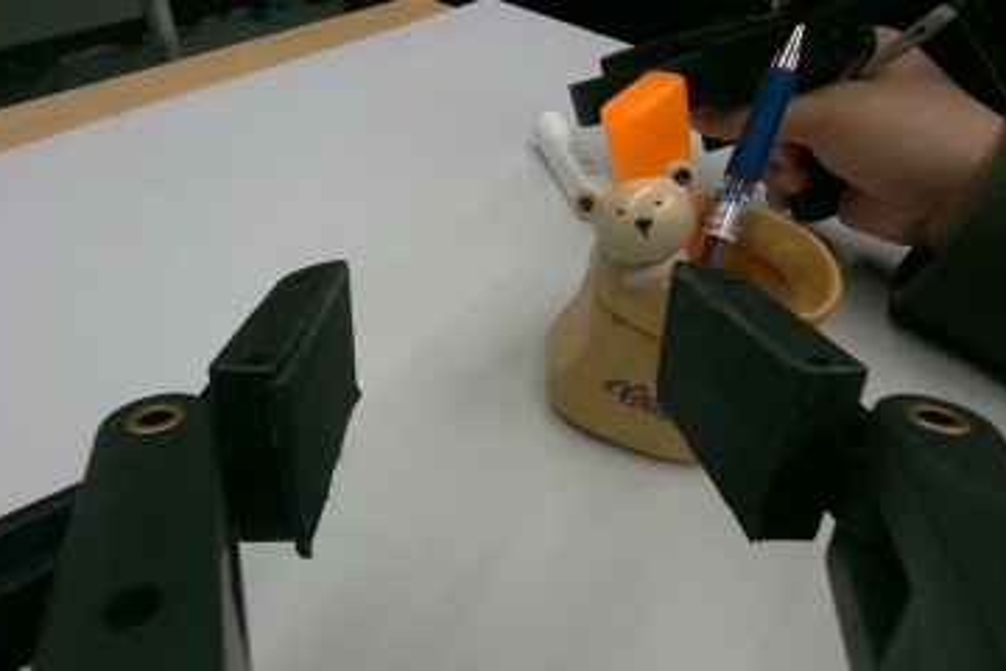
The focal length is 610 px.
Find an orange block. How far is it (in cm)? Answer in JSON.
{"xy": [646, 113], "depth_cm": 17.5}
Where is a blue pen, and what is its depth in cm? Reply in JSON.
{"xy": [778, 85], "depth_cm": 20.1}
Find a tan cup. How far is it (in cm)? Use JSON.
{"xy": [607, 328], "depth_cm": 20.1}
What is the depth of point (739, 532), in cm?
21.0
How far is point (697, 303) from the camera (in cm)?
9.8
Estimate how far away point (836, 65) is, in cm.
25.7
